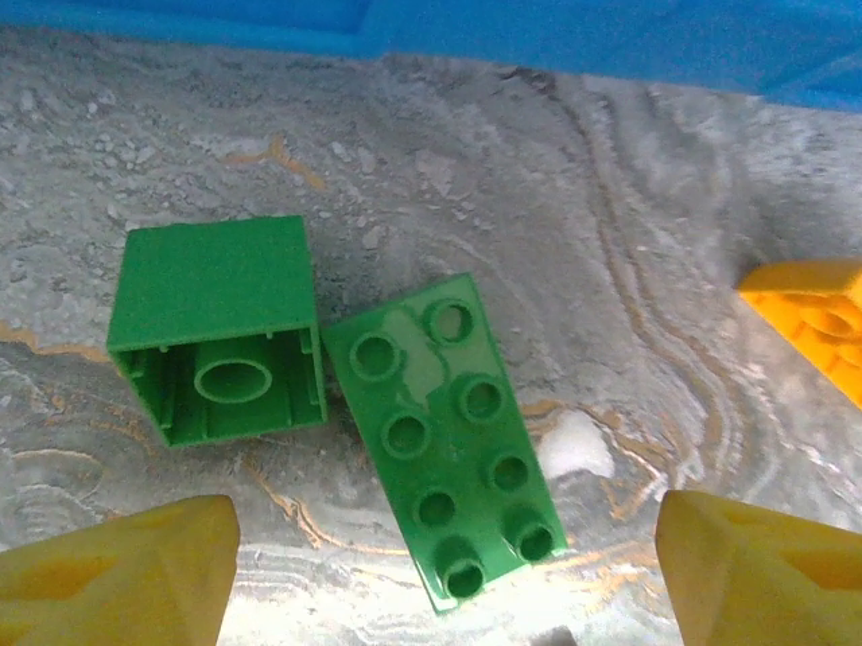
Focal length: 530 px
Side of the blue bin seen at (x=783, y=50) the gripper is on (as seen in the image): left
To reach the blue bin seen at (x=783, y=50), the green lego seen at (x=213, y=335) would have to move horizontally in the image, toward the right.
Sliding the green lego seen at (x=213, y=335) over to the blue bin seen at (x=783, y=50) would move it in the image in this vertical direction: up.
